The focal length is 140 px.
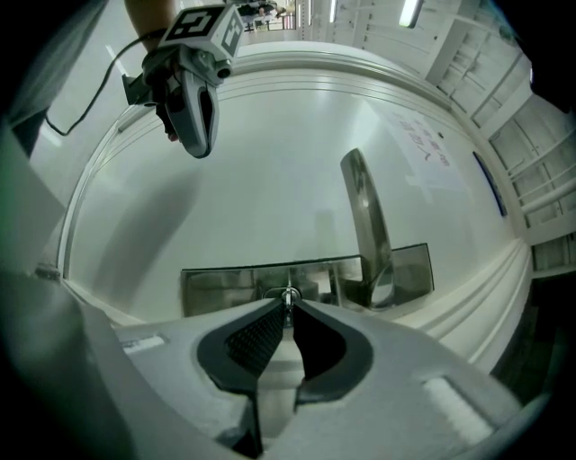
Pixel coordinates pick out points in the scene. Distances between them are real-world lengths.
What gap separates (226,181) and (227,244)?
0.300ft

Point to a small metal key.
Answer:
[288,299]

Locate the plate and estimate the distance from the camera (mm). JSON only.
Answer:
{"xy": [226, 288], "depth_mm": 129}

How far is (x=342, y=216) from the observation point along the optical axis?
155 mm

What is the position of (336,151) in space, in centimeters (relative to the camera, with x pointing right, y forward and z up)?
(7.1, 18.6, 12.3)

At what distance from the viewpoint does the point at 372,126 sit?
0.207m

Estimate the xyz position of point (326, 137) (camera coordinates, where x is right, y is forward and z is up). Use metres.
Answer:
(0.060, 0.196, 0.157)

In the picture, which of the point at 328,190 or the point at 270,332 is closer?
the point at 270,332

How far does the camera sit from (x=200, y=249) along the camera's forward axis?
0.149m

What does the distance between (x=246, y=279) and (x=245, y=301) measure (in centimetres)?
2.2

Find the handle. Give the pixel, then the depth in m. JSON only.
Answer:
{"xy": [364, 225], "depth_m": 0.091}

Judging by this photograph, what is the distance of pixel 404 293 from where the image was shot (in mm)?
121

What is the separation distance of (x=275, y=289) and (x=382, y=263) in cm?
9.8

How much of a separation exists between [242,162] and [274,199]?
0.086m

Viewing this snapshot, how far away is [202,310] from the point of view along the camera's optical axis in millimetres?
121

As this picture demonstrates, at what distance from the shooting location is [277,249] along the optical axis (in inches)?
5.77

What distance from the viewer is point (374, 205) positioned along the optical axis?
0.284 ft

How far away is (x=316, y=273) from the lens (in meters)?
0.133

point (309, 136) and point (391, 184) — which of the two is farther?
point (309, 136)

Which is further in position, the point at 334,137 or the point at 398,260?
the point at 334,137
